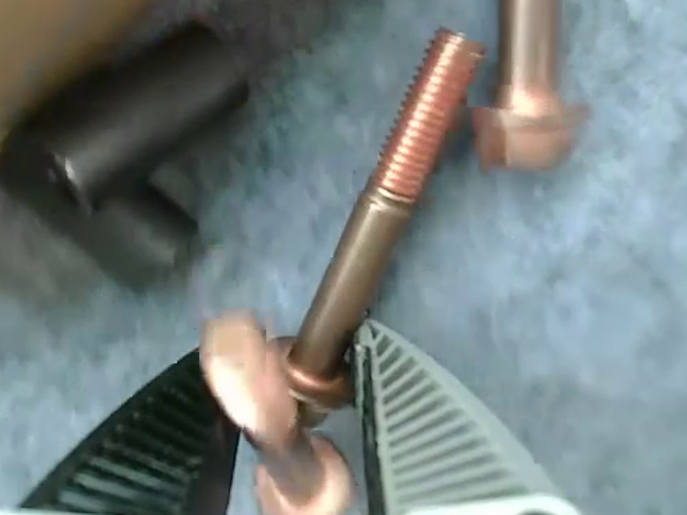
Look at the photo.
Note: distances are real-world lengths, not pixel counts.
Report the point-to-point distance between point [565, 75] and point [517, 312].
Estimated: 5.1cm.
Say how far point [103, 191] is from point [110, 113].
I'd say 1.3cm.
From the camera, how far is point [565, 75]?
Approximately 12.6cm.
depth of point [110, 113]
10.3cm from the camera.
